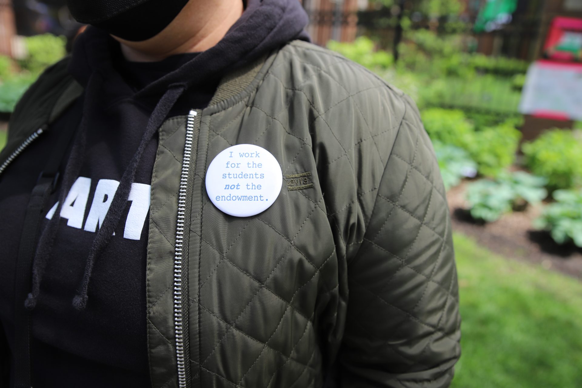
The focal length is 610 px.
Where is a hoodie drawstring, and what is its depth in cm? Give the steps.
Position in the image: (65, 186)
Edges: (28, 308), (98, 72)
Size in pixels = sqrt((98 - 28)^2 + (308 - 72)^2) = 246 px
Physical size: about 18.9 cm
Distance from the camera = focal length * physical size / size in pixels = 610 * 18.9 / 246 = 46.9 cm
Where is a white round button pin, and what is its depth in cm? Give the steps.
Position in the image: (244, 180)
Edges: (206, 192), (280, 168)
Size in pixels = sqrt((280 - 206)^2 + (192 - 168)^2) = 78 px
Physical size: about 5.7 cm
Distance from the camera = focal length * physical size / size in pixels = 610 * 5.7 / 78 = 44.6 cm
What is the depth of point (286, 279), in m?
0.444
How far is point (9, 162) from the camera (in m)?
0.498
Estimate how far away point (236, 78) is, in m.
0.466
